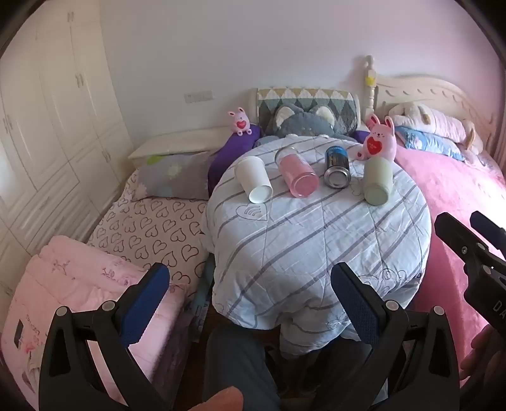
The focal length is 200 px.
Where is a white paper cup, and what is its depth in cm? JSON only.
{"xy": [252, 176], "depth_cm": 40.2}
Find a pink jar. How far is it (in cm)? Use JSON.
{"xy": [301, 179], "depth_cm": 38.2}
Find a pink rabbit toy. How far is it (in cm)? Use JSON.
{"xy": [241, 124], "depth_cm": 105.5}
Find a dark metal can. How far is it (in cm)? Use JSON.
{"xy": [338, 176], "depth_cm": 40.3}
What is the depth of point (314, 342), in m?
0.325
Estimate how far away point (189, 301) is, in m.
0.680
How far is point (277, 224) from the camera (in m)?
0.365
